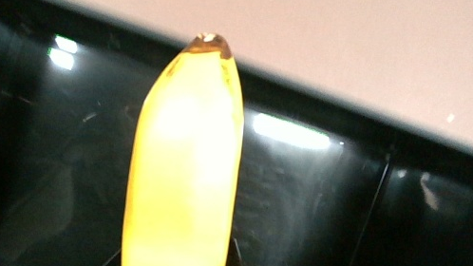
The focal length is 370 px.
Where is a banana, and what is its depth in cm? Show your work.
Location: (190, 128)
Opposite edges: (127, 189), (233, 201)
Size in pixels = √((233 − 127)² + (201 − 189)²) = 107 px
Actual size ≈ 3.3 cm
Distance = focal length × actual size ÷ size in pixels = 370 × 3.3 ÷ 107 = 11.4 cm
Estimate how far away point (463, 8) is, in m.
0.293
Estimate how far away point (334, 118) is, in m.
0.271
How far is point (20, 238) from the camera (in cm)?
27.9
